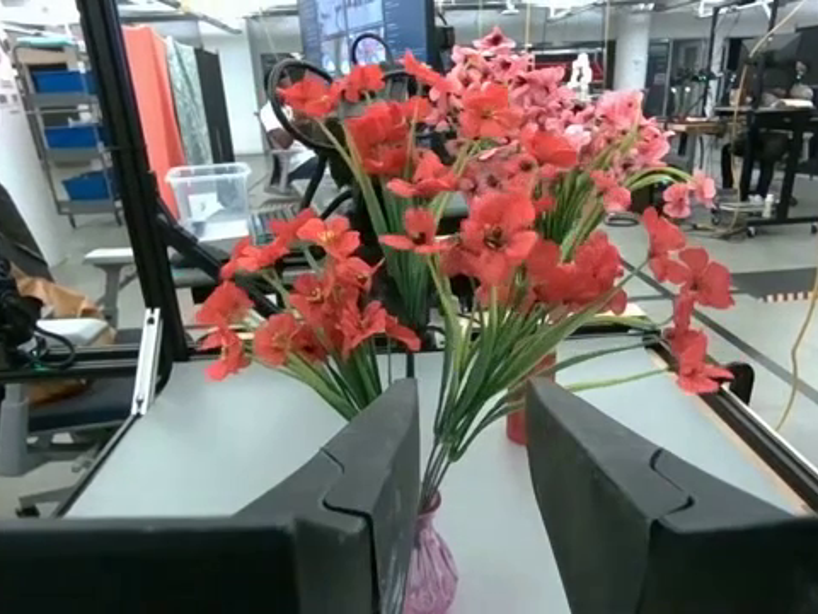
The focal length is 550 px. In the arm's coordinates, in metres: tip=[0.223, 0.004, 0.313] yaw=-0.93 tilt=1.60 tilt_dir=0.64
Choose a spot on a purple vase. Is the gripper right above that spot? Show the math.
Purple vase: at (433, 572)
Going straight down, the gripper lands: below the image
Gap right in the image ≈ -0.012 m
Gap up in the image ≈ 0.225 m
Image right, in the arm's axes = (cos(yaw), sin(yaw)) = (cos(-0.93), sin(-0.93)) = (0.598, -0.802)
Image up, in the arm's axes = (-sin(yaw), cos(yaw)) = (0.802, 0.598)
Move = gap right · image right + gap up · image up = -0.012 · (0.598, -0.802) + 0.225 · (0.802, 0.598) = (0.173, 0.144) m
Goal = tip + move = (0.223, 0.004) + (0.173, 0.144) = (0.396, 0.148) m
Length of the move = √(0.173² + 0.144²) = 0.225 m
Lined up (within 0.02 m)? 0.225 ≥ 0.02, so no
